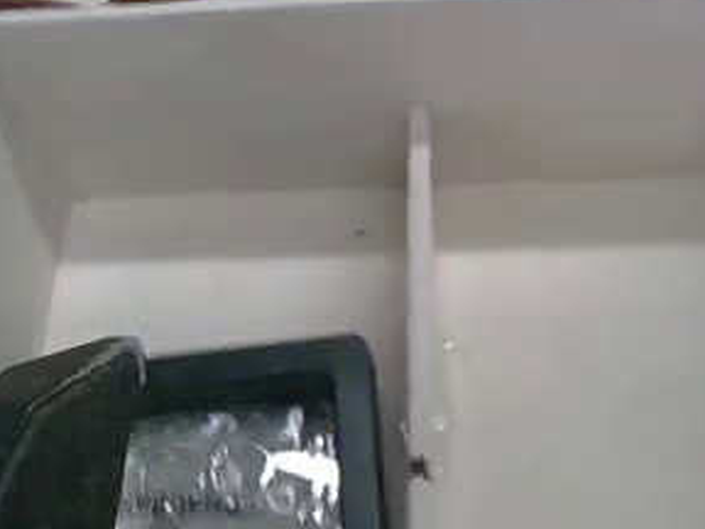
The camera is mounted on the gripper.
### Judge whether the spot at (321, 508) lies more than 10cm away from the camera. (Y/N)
Y

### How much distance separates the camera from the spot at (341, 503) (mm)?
152

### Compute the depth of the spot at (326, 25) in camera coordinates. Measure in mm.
161

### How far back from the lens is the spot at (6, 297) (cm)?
17.7

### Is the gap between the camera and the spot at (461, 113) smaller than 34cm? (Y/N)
Y

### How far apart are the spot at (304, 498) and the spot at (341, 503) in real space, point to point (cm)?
1.0

